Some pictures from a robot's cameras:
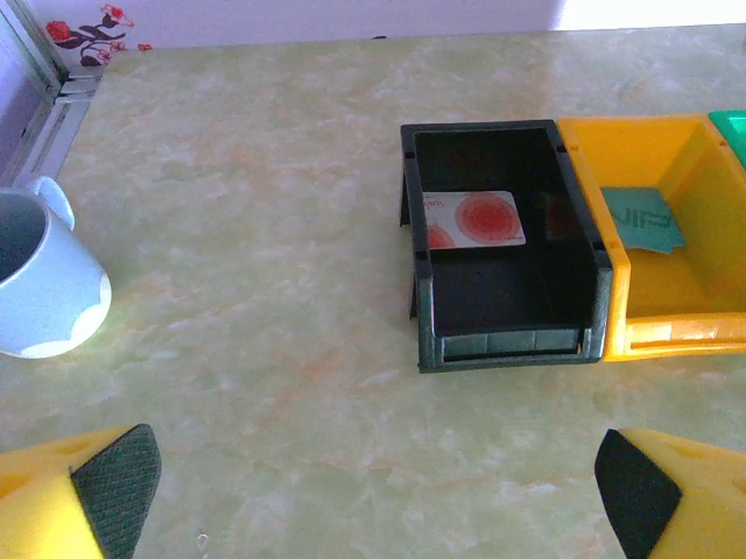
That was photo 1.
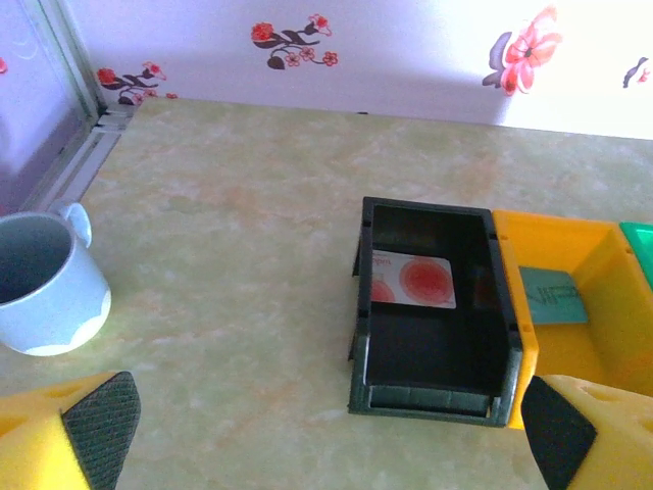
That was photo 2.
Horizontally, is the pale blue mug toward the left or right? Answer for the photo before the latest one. left
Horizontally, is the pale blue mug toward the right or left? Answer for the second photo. left
